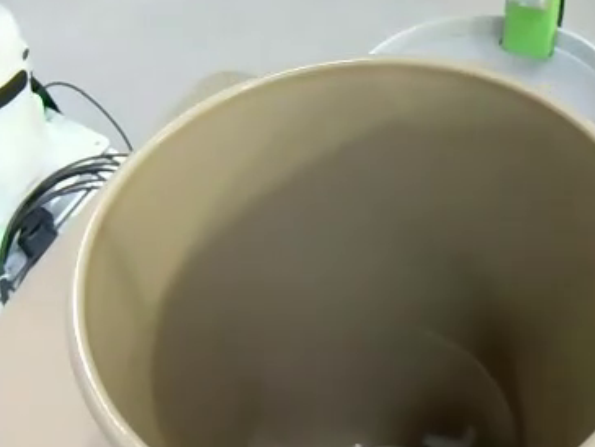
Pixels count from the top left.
Euclidean distance the surface at [512, 348] to the cup at [369, 318] - 4 centimeters
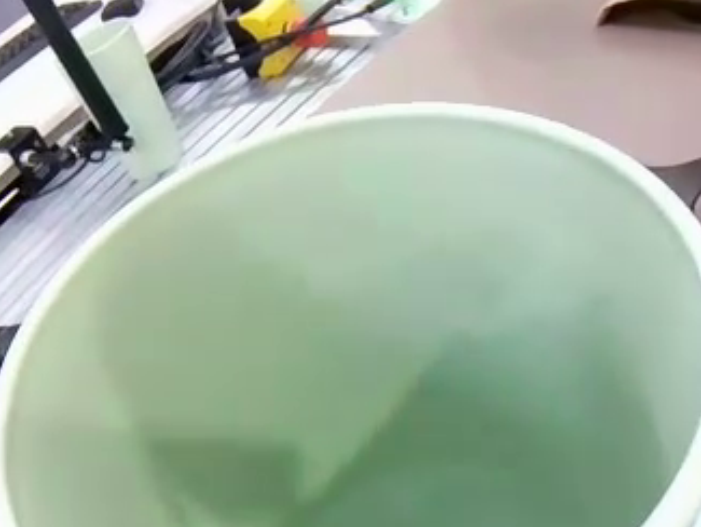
Euclidean distance the cup at [369, 426] to the surface at [441, 240] - 4 centimeters
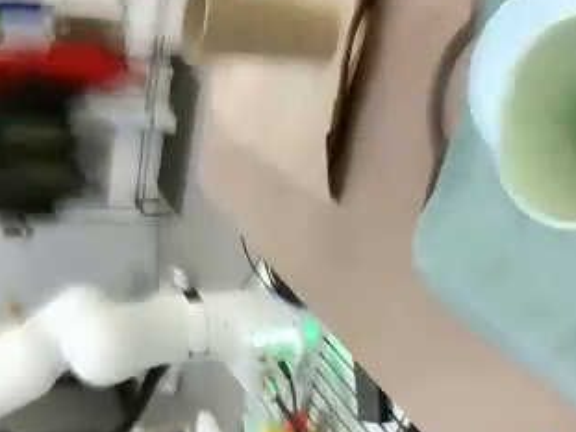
Euclidean distance the surface at [397, 258] to the surface at [99, 375] - 53 centimeters
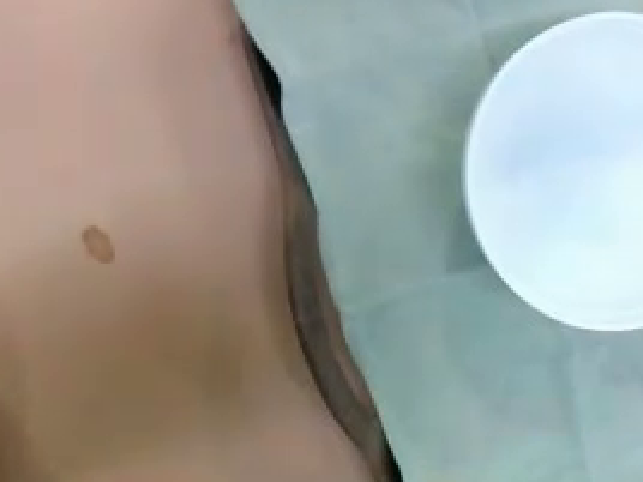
Euclidean distance the surface at [315, 339] to the surface at [121, 219] - 9 centimeters
